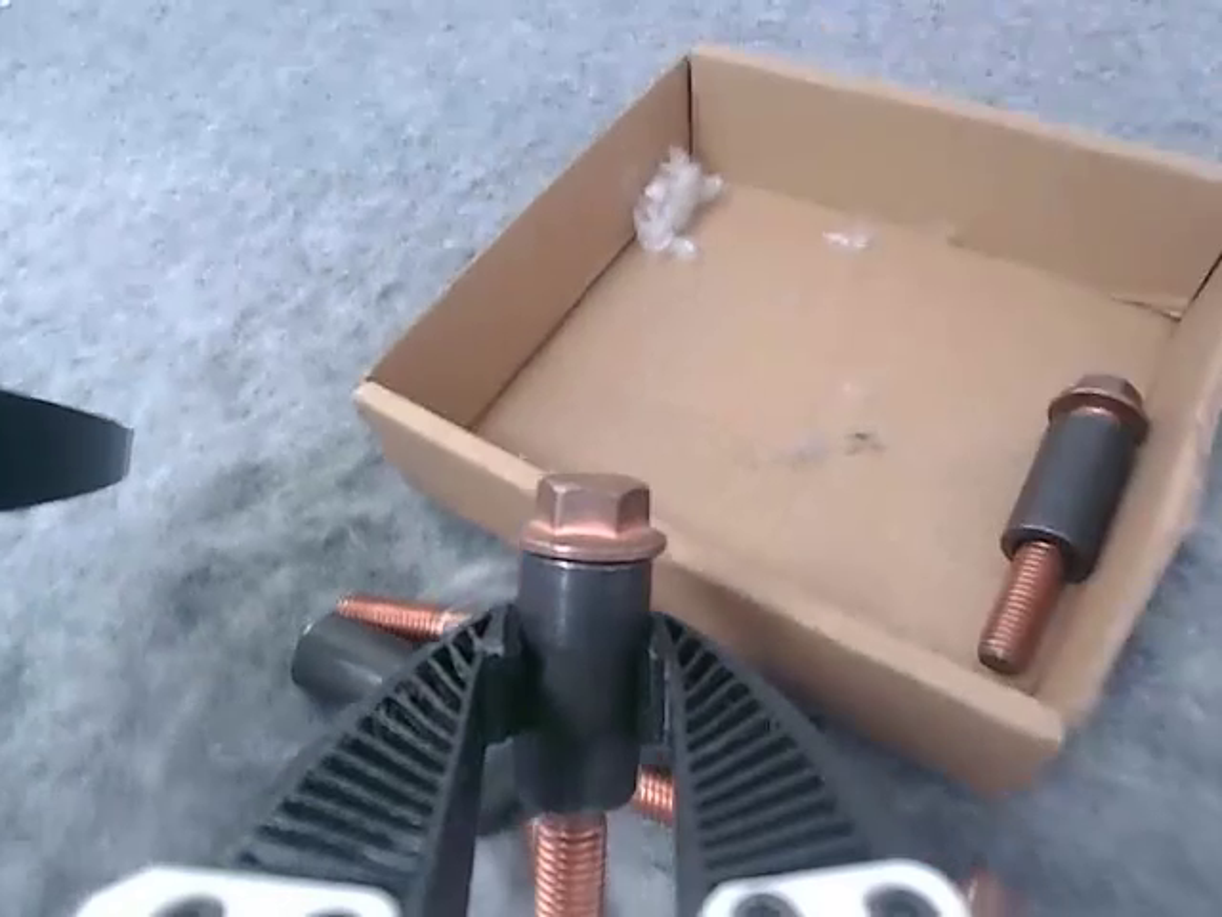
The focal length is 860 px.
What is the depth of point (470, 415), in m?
0.232
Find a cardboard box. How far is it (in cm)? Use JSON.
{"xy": [802, 652], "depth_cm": 15.5}
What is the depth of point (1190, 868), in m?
0.155
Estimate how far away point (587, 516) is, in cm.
11.4
